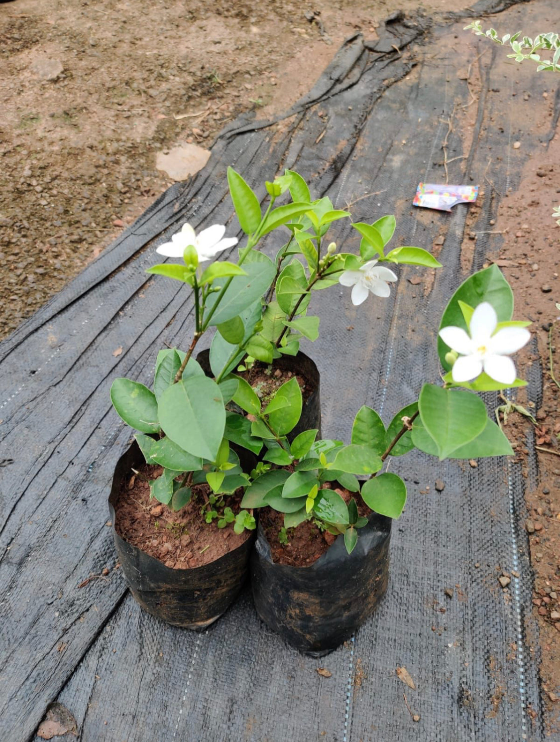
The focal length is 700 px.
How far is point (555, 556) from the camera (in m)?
0.714
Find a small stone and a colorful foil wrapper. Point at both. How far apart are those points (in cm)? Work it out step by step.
Small stone: pixel (182, 161), depth: about 116.9 cm
Colorful foil wrapper: pixel (443, 196), depth: about 109.1 cm
Gap across the image: about 42.3 cm
Depth gap = 116.9 - 109.1 = 7.8 cm
Total distance = sqrt(gap across the image^2 + depth gap^2) = sqrt(42.3^2 + 7.8^2) = 43.0 cm
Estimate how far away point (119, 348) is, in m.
0.877
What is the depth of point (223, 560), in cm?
59.1
